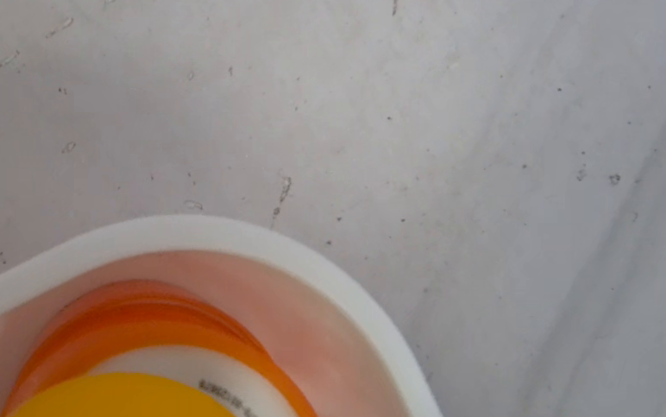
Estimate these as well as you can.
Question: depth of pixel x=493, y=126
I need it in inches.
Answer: 8.0 inches.

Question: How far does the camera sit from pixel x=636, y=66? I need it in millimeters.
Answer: 226 millimeters.

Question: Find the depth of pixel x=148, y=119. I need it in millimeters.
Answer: 158 millimeters.

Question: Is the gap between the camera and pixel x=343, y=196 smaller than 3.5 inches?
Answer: No.

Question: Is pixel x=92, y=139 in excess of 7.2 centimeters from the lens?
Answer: Yes.

